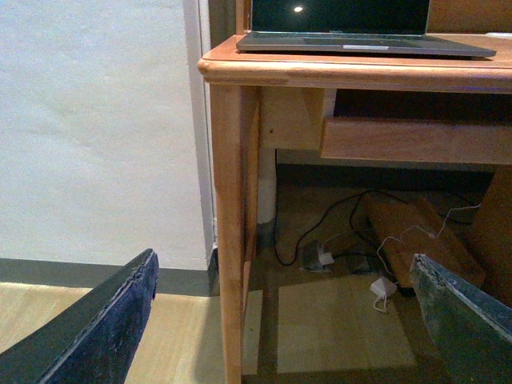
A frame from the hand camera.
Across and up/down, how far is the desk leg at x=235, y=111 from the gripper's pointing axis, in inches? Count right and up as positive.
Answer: (-1.3, -1.2)
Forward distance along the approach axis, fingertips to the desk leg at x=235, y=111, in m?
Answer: 0.297
